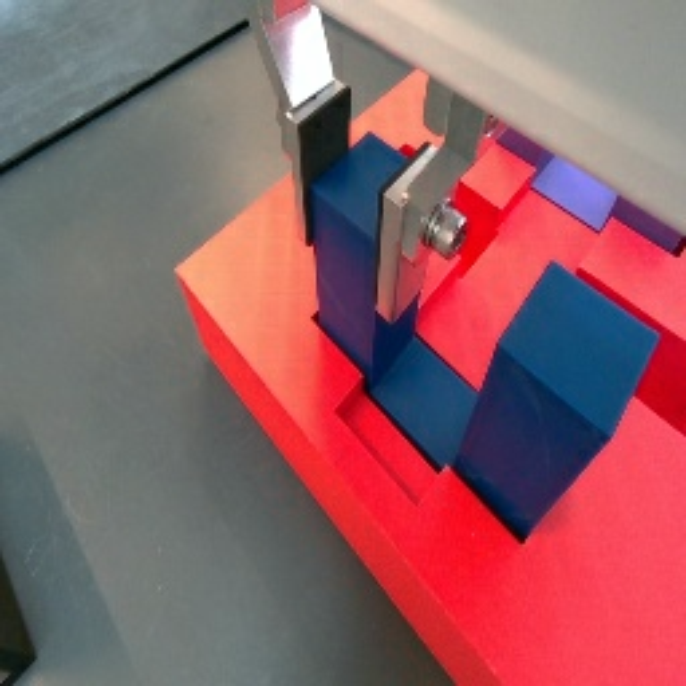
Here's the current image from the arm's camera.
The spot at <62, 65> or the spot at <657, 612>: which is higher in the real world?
The spot at <657, 612>.

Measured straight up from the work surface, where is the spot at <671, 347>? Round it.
0.05 m.

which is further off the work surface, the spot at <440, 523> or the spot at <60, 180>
The spot at <440, 523>.

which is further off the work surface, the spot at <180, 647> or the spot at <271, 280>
The spot at <271, 280>.

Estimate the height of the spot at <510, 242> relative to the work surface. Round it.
0.04 m.

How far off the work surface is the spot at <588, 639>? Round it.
0.05 m.

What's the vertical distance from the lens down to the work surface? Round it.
0.20 m.

